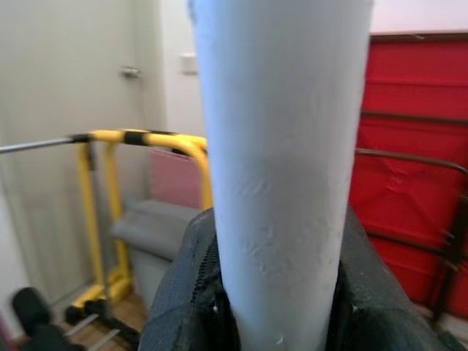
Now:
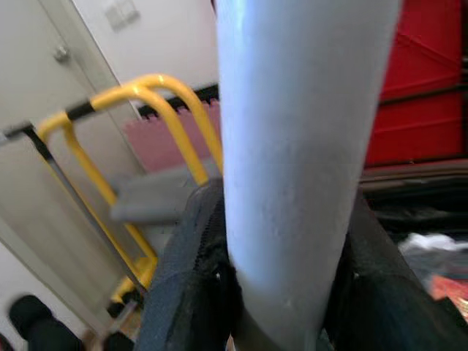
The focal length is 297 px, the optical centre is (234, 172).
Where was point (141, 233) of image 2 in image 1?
[127, 253]
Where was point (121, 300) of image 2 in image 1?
[80, 307]
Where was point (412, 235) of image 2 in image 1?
out of view
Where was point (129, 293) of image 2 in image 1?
[91, 303]
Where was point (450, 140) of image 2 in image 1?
[418, 290]
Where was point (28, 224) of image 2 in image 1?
[36, 206]
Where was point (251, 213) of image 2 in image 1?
moved
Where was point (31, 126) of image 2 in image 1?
[92, 138]
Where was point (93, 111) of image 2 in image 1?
[146, 144]
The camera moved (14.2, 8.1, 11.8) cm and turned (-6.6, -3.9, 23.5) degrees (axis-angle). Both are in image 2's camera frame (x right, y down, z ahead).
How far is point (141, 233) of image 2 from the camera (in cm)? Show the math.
Match in image 1: (127, 253)
Lens distortion: small
Without the rotation = (127, 253) rotated by (6.6, 3.9, -23.5) degrees = (184, 247)
Disparity in x = 184 - 141 = 43 px
Pixels from centre = 184 - 234 = -50 px
Depth = (focal length · move right - pixels from centre · move ahead) / disparity = (297 · 14.2 - (-50) · 11.8) / 43 = (4217.4 - (-590)) / 43 = 4807.4 / 43 = 111.8 cm
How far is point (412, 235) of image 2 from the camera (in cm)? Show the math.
Match in image 1: out of view, so can't triangulate
Depth ≈ 63.1 cm
